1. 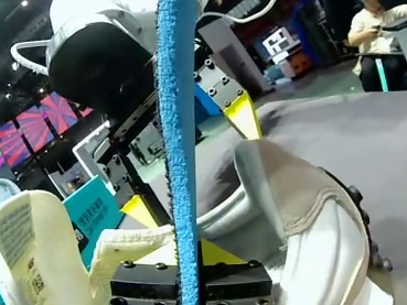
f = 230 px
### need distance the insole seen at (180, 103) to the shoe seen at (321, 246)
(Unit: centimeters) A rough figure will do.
Around 7 cm.

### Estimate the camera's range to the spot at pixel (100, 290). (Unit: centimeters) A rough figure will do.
Around 12 cm.

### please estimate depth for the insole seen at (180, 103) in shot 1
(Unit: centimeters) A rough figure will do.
Around 6 cm.

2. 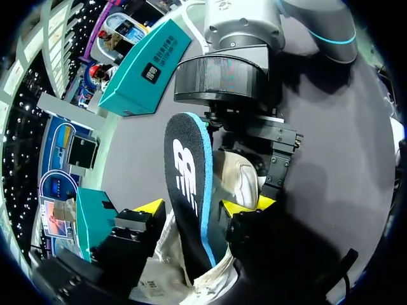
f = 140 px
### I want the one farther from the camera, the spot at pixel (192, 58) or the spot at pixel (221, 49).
The spot at pixel (221, 49).

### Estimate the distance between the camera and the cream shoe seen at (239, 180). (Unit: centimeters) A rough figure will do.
Around 11 cm.

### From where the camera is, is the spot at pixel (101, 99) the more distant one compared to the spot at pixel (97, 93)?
No.

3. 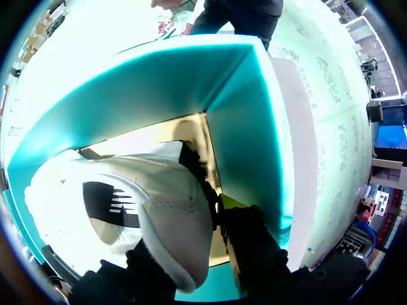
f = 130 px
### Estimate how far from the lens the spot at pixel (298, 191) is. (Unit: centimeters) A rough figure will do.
Around 22 cm.

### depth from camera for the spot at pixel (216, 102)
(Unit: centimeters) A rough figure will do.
Around 12 cm.

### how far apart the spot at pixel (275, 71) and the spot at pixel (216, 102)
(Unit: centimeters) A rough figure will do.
Around 18 cm.

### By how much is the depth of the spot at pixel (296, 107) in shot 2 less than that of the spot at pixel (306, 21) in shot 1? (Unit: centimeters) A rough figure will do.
403 cm.

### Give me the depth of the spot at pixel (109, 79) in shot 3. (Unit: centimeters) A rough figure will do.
Around 4 cm.

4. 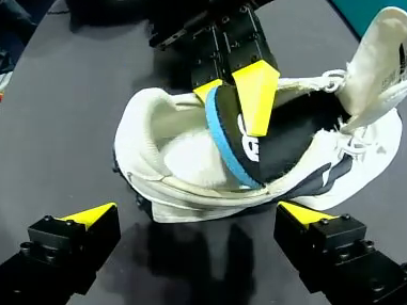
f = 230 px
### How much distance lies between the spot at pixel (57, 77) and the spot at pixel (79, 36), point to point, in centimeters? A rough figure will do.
Around 9 cm.

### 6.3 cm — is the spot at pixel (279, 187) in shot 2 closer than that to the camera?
No.

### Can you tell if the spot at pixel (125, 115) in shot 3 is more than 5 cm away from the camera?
Yes.

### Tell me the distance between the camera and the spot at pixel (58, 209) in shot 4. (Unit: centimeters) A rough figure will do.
Around 19 cm.

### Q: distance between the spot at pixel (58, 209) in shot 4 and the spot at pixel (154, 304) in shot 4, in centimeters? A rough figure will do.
Around 13 cm.

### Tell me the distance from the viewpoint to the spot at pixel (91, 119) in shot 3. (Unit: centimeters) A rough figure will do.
Around 7 cm.

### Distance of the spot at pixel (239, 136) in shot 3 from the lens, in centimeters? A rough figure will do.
Around 9 cm.

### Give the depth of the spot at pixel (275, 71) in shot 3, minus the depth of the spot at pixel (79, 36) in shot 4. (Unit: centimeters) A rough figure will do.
-8 cm.

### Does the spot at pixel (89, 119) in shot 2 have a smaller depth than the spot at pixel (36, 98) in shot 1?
Yes.

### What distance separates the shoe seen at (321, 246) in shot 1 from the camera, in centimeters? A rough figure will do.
Around 8 cm.

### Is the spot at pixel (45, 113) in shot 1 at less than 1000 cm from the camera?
Yes.

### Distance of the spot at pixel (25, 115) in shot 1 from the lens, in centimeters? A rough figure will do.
Around 510 cm.

